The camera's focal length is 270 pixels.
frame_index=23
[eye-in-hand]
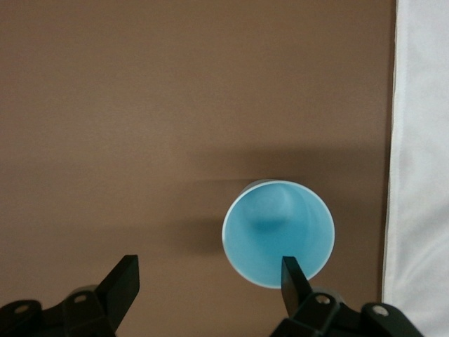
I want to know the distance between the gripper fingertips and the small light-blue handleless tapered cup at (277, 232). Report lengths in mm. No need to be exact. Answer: 114 mm
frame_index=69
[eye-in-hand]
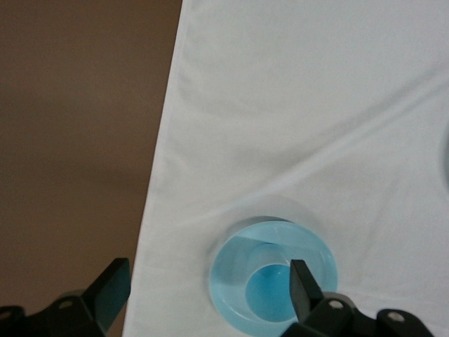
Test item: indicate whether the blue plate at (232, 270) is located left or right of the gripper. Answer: Right
